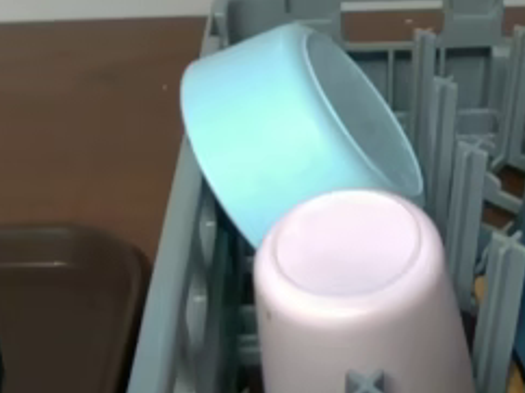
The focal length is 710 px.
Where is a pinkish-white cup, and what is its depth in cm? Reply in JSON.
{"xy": [354, 294], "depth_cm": 19.5}
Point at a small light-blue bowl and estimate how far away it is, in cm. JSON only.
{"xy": [296, 133], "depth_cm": 25.0}
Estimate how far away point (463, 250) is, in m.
0.29
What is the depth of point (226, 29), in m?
0.37
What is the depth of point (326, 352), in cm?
19.3
